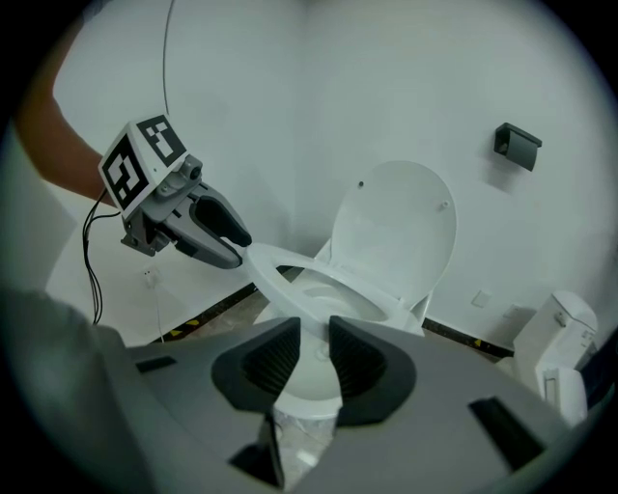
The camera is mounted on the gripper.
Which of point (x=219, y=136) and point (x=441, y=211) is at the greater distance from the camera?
Point (x=219, y=136), by depth.

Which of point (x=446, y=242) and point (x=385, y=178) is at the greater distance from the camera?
Point (x=385, y=178), by depth.

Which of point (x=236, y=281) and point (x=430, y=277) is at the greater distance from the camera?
Point (x=236, y=281), by depth.

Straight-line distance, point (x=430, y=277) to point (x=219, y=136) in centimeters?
They're about 92.6 cm apart.

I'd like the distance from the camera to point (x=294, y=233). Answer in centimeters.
Point (x=294, y=233) sits about 113.1 cm away.

